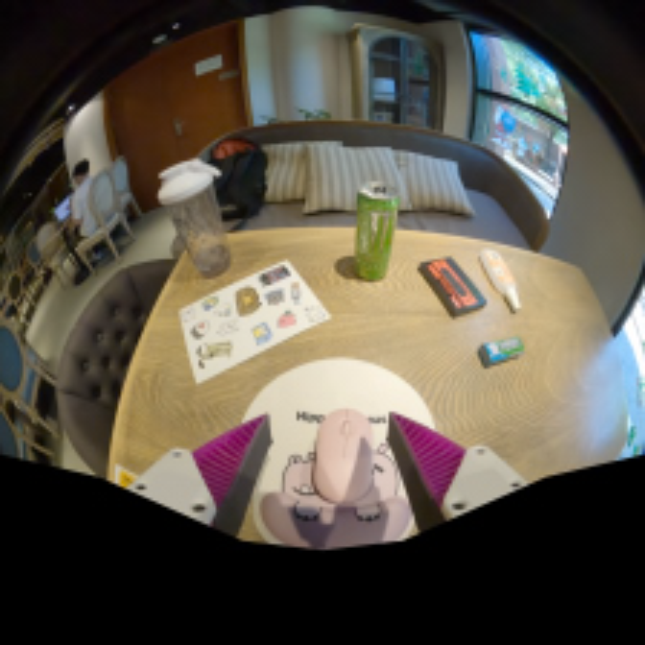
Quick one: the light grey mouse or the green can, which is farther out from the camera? It's the green can.
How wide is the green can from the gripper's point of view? It measures about 4.9cm.
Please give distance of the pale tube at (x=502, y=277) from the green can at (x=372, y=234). approx 27.3cm
